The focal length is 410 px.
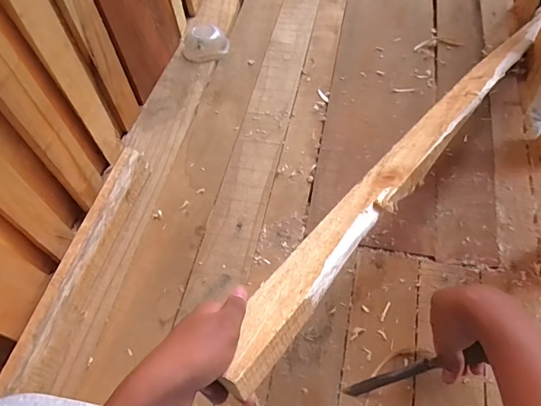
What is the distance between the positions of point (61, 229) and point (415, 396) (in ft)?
1.778

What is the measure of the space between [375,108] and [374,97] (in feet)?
0.094

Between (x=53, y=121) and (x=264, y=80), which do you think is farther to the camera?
(x=264, y=80)

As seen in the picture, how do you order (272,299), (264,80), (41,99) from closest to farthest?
(272,299)
(41,99)
(264,80)

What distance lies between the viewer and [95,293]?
600 millimetres

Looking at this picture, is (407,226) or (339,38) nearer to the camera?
(407,226)

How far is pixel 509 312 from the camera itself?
369mm

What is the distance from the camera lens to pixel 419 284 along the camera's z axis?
590 mm

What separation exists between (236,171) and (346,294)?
0.278 metres

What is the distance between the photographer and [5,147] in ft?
1.649

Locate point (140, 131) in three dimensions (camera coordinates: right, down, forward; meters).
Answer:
(-0.247, -0.136, 0.774)

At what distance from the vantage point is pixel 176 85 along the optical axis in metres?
0.834

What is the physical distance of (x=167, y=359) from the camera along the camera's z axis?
316mm

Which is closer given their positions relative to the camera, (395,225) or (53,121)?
(53,121)

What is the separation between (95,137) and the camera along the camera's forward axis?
66.7 cm

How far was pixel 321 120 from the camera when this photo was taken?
762mm

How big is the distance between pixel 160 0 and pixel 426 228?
2.136ft

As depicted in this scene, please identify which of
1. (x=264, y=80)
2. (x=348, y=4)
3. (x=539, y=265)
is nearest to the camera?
(x=539, y=265)

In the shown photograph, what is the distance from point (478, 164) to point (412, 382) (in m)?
0.372

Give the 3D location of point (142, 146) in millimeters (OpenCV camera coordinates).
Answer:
(-235, -103, 747)

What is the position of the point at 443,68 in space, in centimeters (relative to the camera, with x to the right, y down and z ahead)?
(33.8, -26.3, 81.0)

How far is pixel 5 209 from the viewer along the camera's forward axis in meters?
0.511

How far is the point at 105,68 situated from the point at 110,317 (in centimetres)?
39.9
